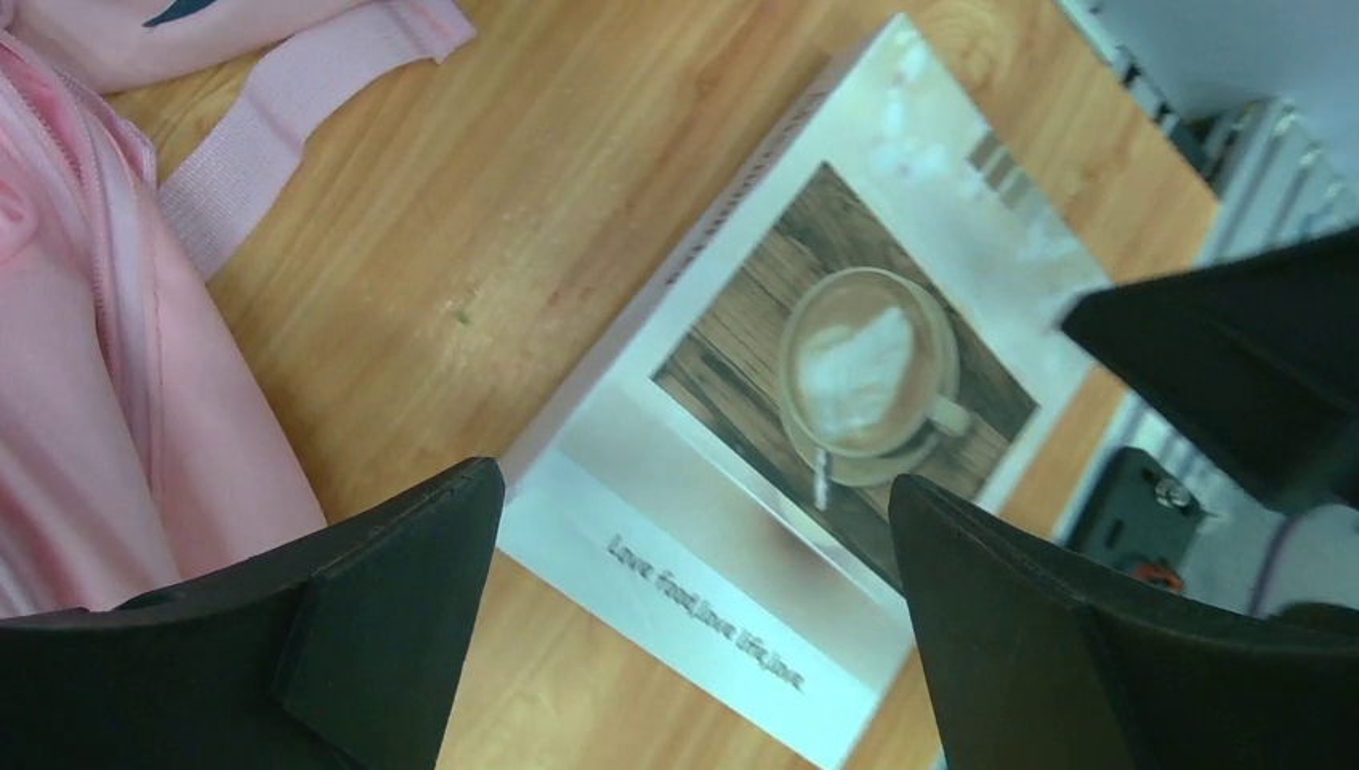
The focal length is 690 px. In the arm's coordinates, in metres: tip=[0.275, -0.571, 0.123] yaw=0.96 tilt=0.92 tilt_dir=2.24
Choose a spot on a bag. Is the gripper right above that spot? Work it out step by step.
Bag: pixel (153, 482)
Spot straight below the gripper: (615, 450)
Offset right in the picture ≈ -0.119 m
Offset up in the picture ≈ -0.006 m
Picture right, in the arm's axes = (cos(yaw), sin(yaw)) = (cos(0.96), sin(0.96)) = (0.574, 0.819)
Picture up, in the arm's axes = (-sin(yaw), cos(yaw)) = (-0.819, 0.574)
Move = offset right × picture right + offset up × picture up = -0.119 × (0.574, 0.819) + (-0.006) × (-0.819, 0.574) = (-0.063, -0.101) m
Goal = tip + move = (0.275, -0.571) + (-0.063, -0.101) = (0.212, -0.672) m
Length of the move = √((-0.063)² + (-0.101)²) = 0.119 m
Lined up (within 0.02 m)? 0.119 ≥ 0.02, so no
